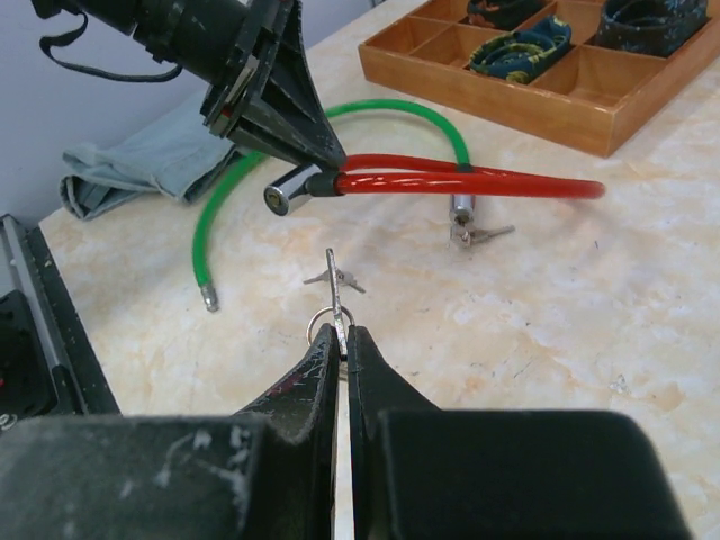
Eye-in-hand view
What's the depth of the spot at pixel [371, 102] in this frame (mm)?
The distance from the camera to the spot at pixel [371, 102] is 545 mm.
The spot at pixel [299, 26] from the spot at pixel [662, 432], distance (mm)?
The vector from the spot at pixel [299, 26] to the spot at pixel [662, 432] has a length of 349 mm.
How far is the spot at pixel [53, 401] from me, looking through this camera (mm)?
The spot at pixel [53, 401] lies at roughly 377 mm from the camera.
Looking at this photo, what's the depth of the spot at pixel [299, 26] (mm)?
The spot at pixel [299, 26] is at a depth of 311 mm.
